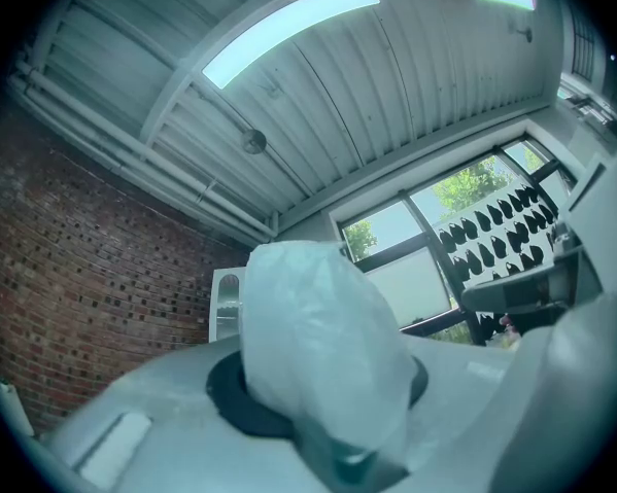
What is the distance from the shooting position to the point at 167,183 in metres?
1.056

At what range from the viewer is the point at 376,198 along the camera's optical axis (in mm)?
1775

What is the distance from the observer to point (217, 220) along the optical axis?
1.583 metres

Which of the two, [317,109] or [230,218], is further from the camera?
[230,218]

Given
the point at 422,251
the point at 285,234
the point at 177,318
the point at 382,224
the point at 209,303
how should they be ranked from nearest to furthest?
the point at 177,318, the point at 209,303, the point at 422,251, the point at 382,224, the point at 285,234

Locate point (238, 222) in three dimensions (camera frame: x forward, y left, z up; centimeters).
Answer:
(166.2, 79.4, 26.6)

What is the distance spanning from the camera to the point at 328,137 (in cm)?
136.9

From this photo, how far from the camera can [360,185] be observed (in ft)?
5.619

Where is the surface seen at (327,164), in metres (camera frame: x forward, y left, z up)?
(1.648, -0.214, 0.947)

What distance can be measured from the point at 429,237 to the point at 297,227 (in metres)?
1.579

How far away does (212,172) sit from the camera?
57.64 inches

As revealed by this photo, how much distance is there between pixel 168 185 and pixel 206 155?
503mm

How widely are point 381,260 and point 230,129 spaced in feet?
6.609

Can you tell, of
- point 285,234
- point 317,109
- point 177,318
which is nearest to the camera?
point 177,318

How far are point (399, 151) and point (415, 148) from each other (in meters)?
0.194

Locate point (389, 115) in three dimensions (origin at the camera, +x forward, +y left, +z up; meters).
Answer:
(1.171, -0.822, 1.313)

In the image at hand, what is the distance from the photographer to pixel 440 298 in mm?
1304

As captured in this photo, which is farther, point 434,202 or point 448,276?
point 434,202

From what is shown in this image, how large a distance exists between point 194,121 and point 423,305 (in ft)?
9.508

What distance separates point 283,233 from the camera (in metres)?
2.211

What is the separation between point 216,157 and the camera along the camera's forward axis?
52.58 inches

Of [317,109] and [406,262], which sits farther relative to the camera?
[406,262]

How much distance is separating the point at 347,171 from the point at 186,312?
2.228 metres
